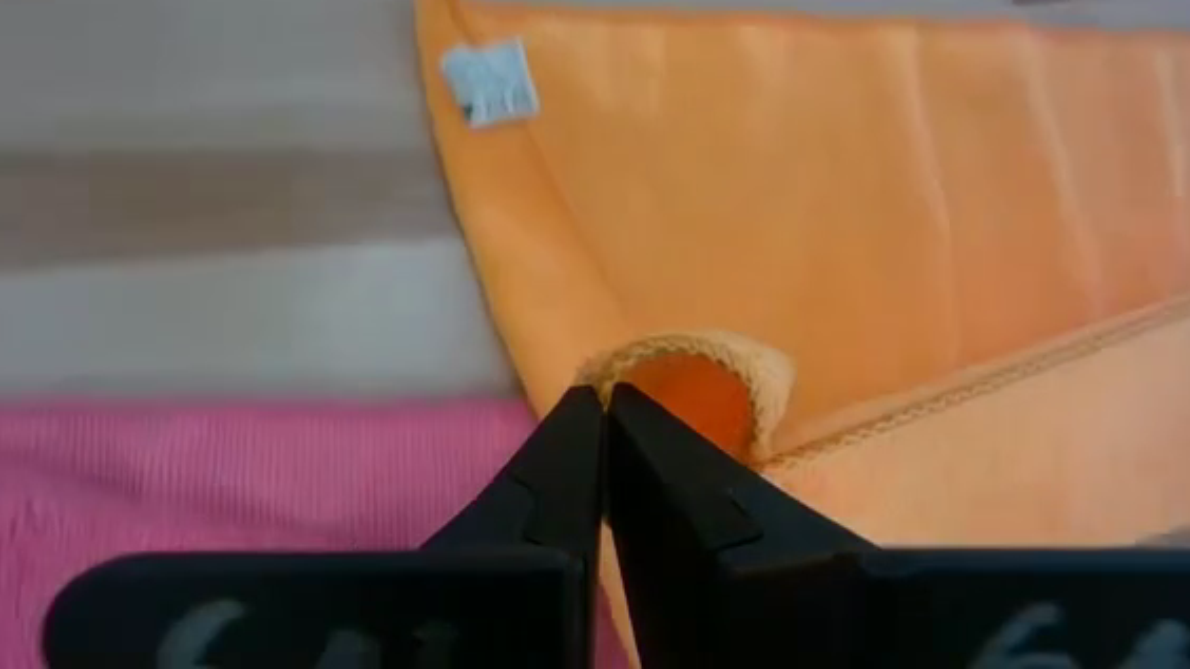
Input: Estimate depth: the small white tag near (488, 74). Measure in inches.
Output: It's about 7.9 inches away.
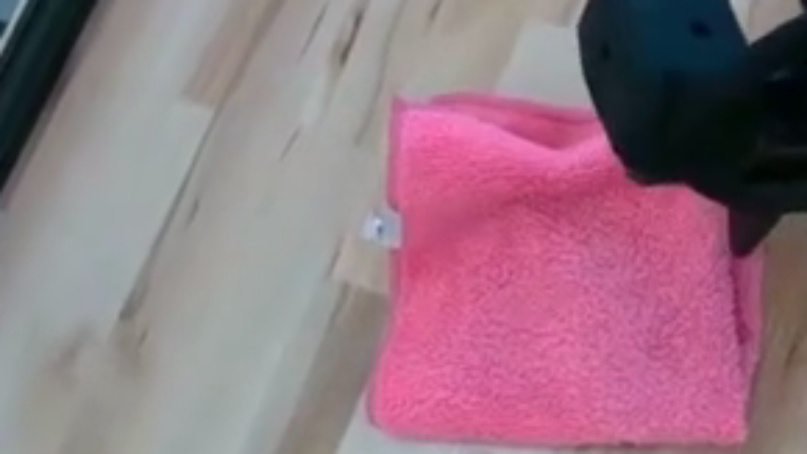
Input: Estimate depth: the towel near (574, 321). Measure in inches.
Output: It's about 14.5 inches away.
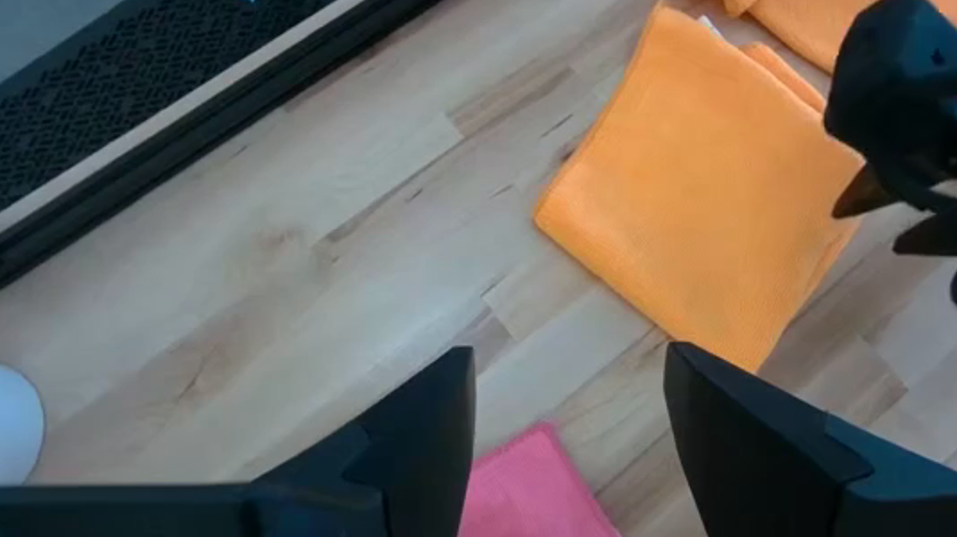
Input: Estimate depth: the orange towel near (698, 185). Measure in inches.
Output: It's about 14.8 inches away.
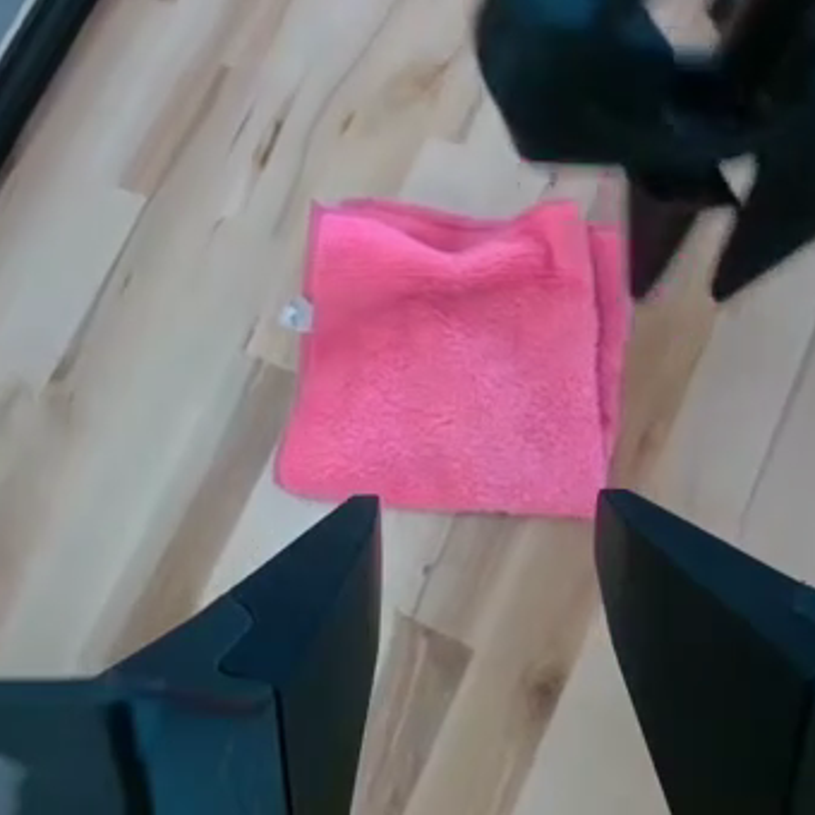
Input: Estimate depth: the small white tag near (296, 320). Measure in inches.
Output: It's about 15.9 inches away.
